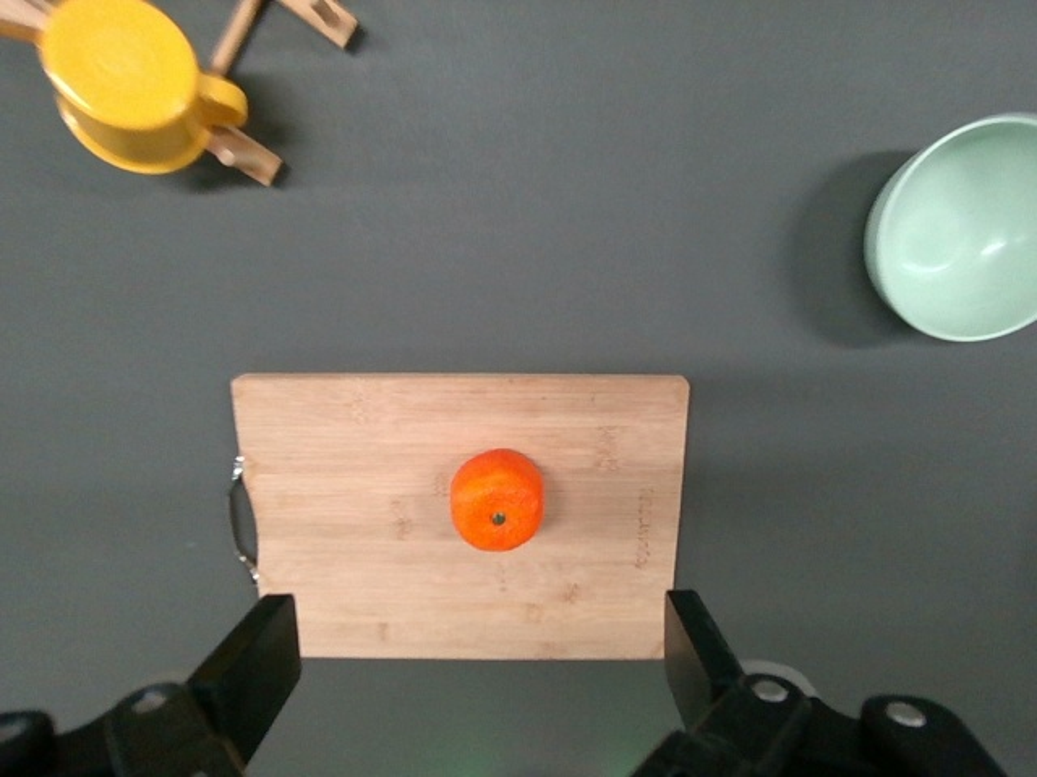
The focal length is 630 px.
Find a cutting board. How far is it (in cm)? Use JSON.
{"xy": [354, 457], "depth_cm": 46.8}
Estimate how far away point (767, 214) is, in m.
0.433
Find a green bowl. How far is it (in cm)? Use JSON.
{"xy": [951, 222], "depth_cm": 42.6}
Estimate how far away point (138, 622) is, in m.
0.521
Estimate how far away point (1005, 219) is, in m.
0.416
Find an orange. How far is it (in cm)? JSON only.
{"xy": [498, 486], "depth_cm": 41.6}
